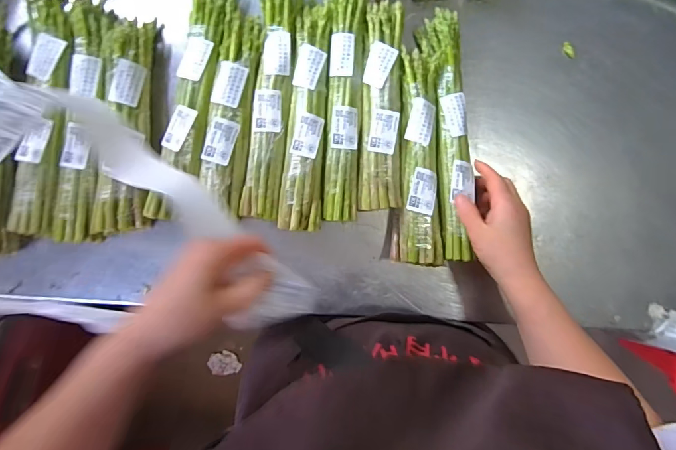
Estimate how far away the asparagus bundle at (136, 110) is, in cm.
48.6
